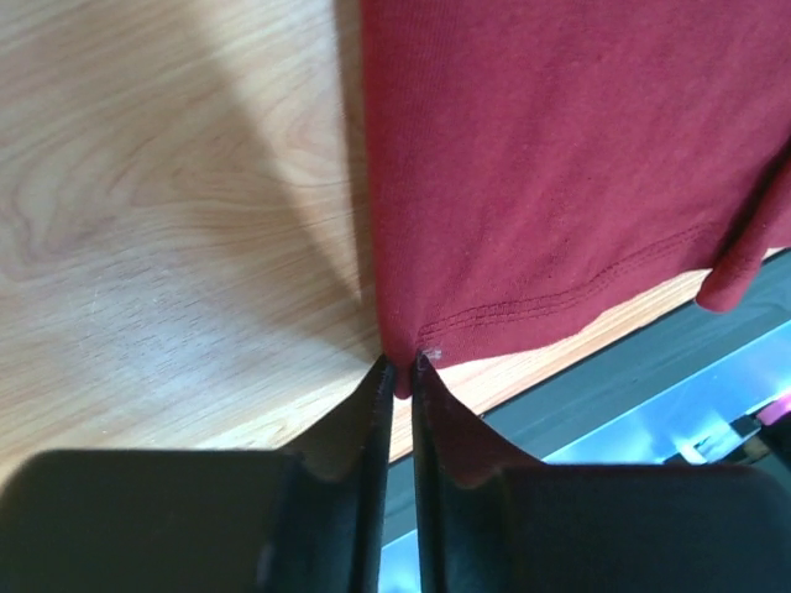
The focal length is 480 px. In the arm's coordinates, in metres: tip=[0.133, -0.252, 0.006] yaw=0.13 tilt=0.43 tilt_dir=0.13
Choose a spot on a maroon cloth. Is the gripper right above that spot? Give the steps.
Maroon cloth: pixel (572, 153)
Where the gripper would land: (398, 363)
Error right in the picture ~ 0.044 m
Error up in the picture ~ 0.064 m
Picture right, in the arm's axes = (cos(yaw), sin(yaw)) = (cos(0.13), sin(0.13)) = (0.992, 0.130)
Picture up, in the arm's axes = (-sin(yaw), cos(yaw)) = (-0.130, 0.992)
Move = error right * picture right + error up * picture up = 0.044 * (0.992, 0.130) + 0.064 * (-0.130, 0.992) = (0.035, 0.069) m
New position = tip + move = (0.133, -0.252) + (0.035, 0.069) = (0.168, -0.183) m
Distance to move = sqrt(0.035**2 + 0.069**2) = 0.077 m
Lined up (within 0.02 m)? 0.077 >= 0.02, so no
